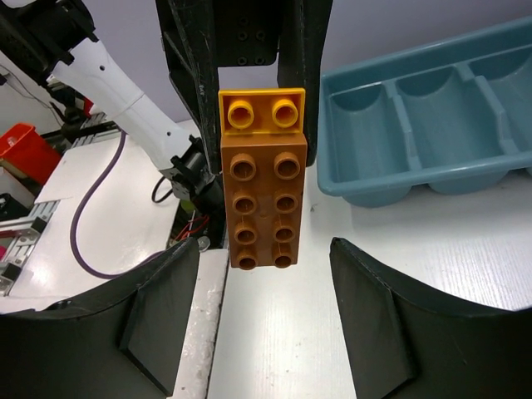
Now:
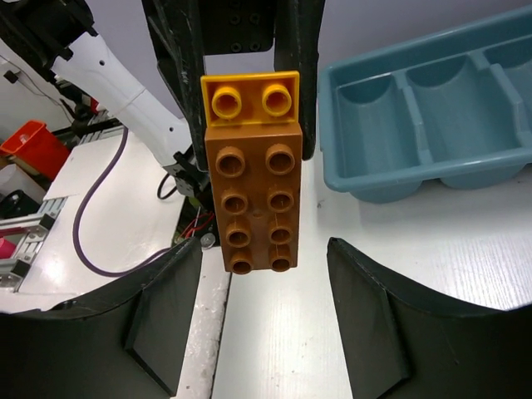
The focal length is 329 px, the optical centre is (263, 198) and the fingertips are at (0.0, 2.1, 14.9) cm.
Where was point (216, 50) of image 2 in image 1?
[223, 62]
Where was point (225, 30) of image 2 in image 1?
[235, 43]
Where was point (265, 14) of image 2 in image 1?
[270, 32]
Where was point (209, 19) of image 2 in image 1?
[221, 33]
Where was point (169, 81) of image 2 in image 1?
[182, 91]
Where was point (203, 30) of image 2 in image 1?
[217, 47]
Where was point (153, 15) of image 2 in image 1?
[169, 31]
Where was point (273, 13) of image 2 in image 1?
[278, 32]
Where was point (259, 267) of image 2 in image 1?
[263, 263]
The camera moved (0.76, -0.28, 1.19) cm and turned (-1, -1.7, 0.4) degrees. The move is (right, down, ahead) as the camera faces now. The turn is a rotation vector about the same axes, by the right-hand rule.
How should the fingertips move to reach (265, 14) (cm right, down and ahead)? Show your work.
Same point in image 1: (270, 32)
Lens distortion: small
Corrected for the turn = (270, 32) rotated by (1, 1.7, -0.4) degrees = (279, 24)
Disparity in x = 279 - 265 = 14 px
Pixels from centre = 279 - 263 = 16 px
Depth = (focal length × move right - pixels from centre × move ahead) / disparity = (329 × 0.76 - 16 × 1.19) / 14 = (250.04 - 19.04) / 14 = 231 / 14 = 16.5 cm
Right of the camera = (x - centre x) × depth / focal length = (265 - 263) × 16.5 / 329 = 0.1 cm
Down from the camera = (y - centre y) × depth / focal length = (14 - 198) × 16.5 / 329 = -9.2 cm
Offset = (right, down, depth) - fingertips = (0.1, -9.2, 16.5) - (0.0, 2.1, 14.9) = (0.1, -11.3, 1.6) cm
Would closing now pinch that exact spot? no
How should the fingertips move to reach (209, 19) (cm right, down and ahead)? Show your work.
Same point in image 1: (221, 33)
Lens distortion: small
Corrected for the turn = (221, 33) rotated by (1, 1.7, -0.4) degrees = (229, 27)
Disparity in x = 229 - 209 = 20 px
Pixels from centre = 229 - 263 = -34 px
Depth = (focal length × move right - pixels from centre × move ahead) / disparity = (329 × 0.76 - (-34) × 1.19) / 20 = (250.04 - (-40.46)) / 20 = 290.5 / 20 = 14.5 cm
Right of the camera = (x - centre x) × depth / focal length = (209 - 263) × 14.5 / 329 = -2.4 cm
Down from the camera = (y - centre y) × depth / focal length = (19 - 198) × 14.5 / 329 = -7.9 cm
Offset = (right, down, depth) - fingertips = (-2.4, -7.9, 14.5) - (0.0, 2.1, 14.9) = (-2.4, -10.0, -0.4) cm
Would closing now pinch that exact spot? no
